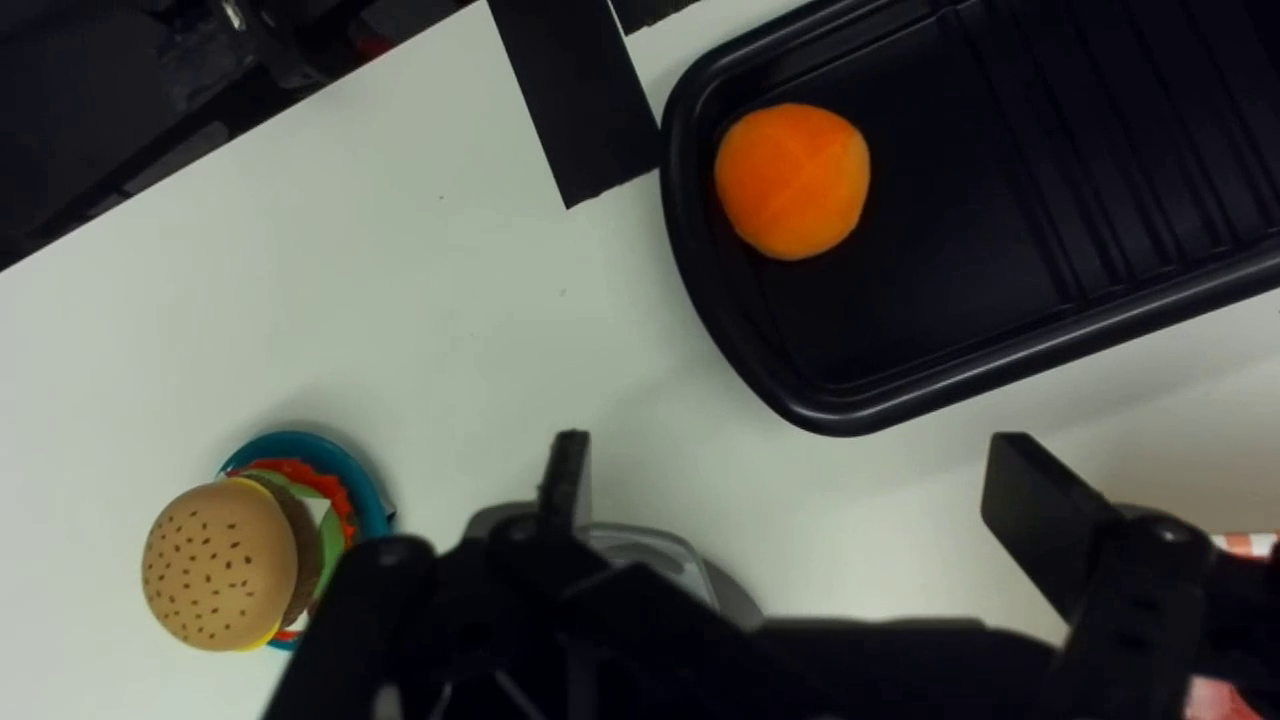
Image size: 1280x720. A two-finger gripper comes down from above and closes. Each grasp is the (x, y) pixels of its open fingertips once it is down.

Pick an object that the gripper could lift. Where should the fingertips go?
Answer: [[212, 462], [321, 640]]

